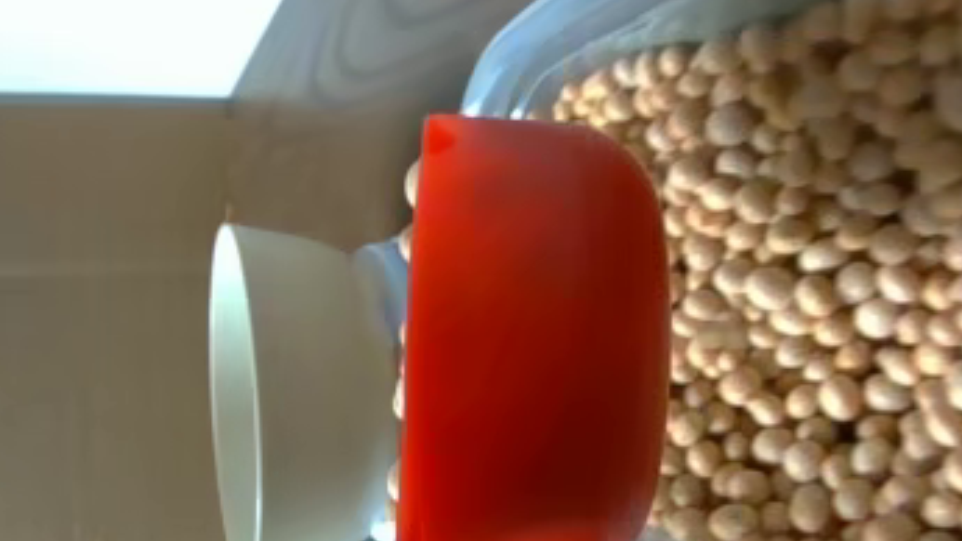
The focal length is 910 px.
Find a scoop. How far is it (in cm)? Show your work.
Position in the image: (536, 336)
Endpoints: (407, 384), (665, 397)
Size in the image = √((665 − 407)² + (397 − 384)²) = 258 px
Real size ≈ 3.0 cm
Depth = focal length × real size / size in the image = 910 × 3.0 / 258 = 10.6 cm
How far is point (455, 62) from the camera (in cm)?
40.9
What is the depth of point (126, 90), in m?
1.129
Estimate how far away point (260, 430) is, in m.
0.343
